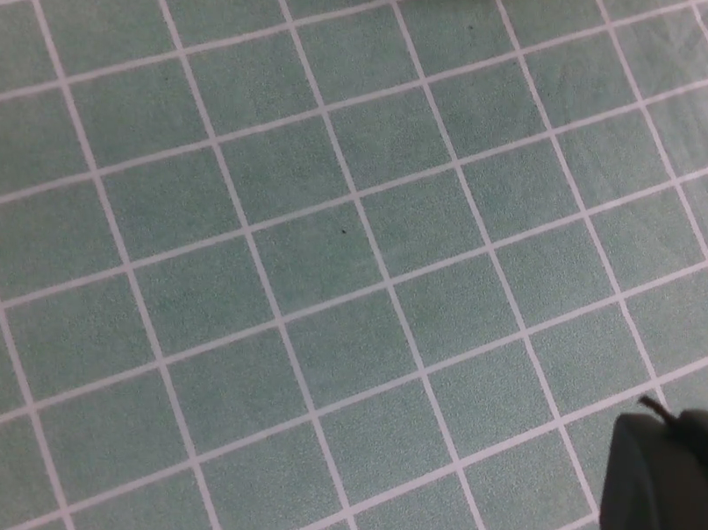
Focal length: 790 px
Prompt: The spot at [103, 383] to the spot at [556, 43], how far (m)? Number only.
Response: 0.254

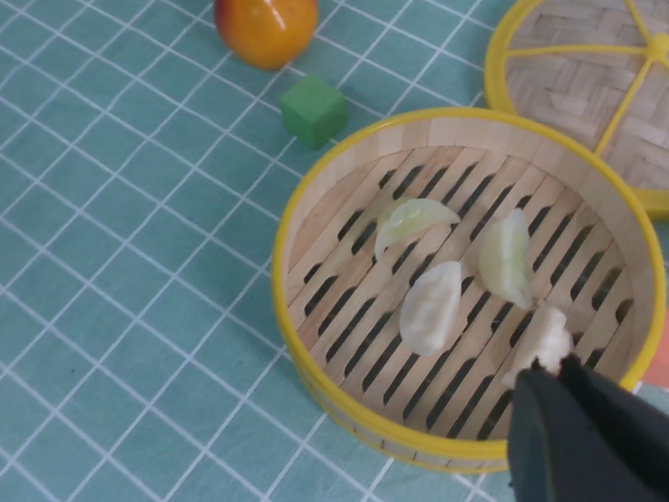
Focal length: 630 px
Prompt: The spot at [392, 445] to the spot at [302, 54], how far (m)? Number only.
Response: 0.331

